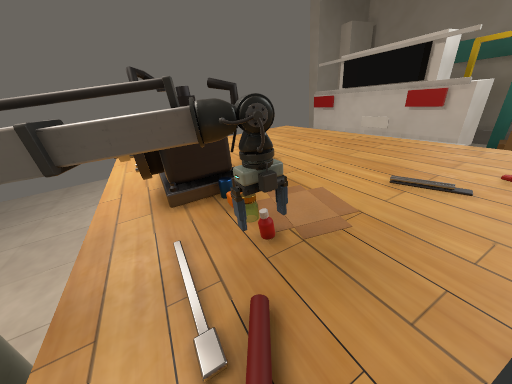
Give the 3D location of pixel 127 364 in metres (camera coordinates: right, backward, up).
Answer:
(-0.172, -0.271, -0.231)

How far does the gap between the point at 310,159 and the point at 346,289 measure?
746mm

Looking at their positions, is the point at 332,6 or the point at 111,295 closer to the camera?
the point at 111,295

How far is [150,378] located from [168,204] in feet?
1.676

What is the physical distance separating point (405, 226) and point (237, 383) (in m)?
0.462

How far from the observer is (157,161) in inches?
27.16

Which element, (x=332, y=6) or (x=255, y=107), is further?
(x=332, y=6)

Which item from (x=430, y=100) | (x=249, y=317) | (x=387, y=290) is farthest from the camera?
(x=430, y=100)

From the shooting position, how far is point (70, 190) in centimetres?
321.6

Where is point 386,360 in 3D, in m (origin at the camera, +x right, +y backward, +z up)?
(0.160, -0.248, -0.207)

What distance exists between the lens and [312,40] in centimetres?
407.7

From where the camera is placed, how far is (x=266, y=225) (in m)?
0.455

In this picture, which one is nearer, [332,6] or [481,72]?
[481,72]

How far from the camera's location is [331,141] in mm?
1300

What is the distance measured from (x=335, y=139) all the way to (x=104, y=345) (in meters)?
1.405

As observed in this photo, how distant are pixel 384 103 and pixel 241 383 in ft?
10.971

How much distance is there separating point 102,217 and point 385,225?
0.825 m

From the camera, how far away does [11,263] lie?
5.567 feet

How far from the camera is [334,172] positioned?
0.817 m

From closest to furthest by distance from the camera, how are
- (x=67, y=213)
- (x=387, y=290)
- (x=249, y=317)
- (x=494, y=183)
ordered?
(x=249, y=317)
(x=387, y=290)
(x=494, y=183)
(x=67, y=213)

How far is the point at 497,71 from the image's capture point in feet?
9.953

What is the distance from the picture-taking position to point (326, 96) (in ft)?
11.215

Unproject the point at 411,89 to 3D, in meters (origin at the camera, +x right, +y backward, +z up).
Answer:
(1.854, -2.414, 1.222)
